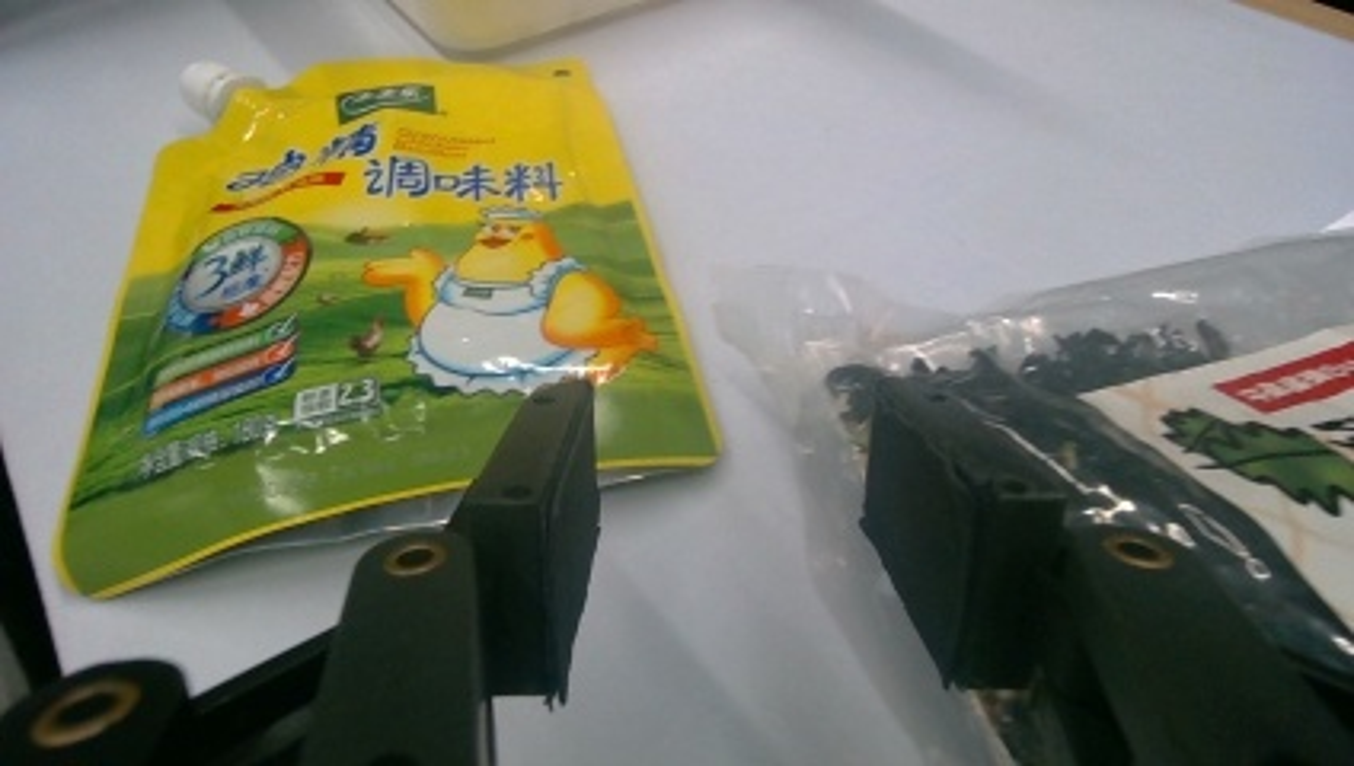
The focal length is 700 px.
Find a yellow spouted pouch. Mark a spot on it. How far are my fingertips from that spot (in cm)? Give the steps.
Where the fingertips would meet: pixel (730, 423), depth ~ 11.2 cm
Yellow spouted pouch: pixel (365, 320), depth ~ 17.0 cm
Ahead = object depth - fingertip depth = 17.0 - 11.2 = 5.8 cm
Right of the fingertips ~ -8.5 cm
Down from the fingertips ~ -2.2 cm
Total distance = sqrt(ahead**2 + right**2 + down**2) = sqrt(5.8**2 + (-8.5)**2 + (-2.2)**2) = 10.5 cm
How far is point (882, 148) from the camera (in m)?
0.255
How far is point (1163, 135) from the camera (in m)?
0.264
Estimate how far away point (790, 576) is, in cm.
15.5
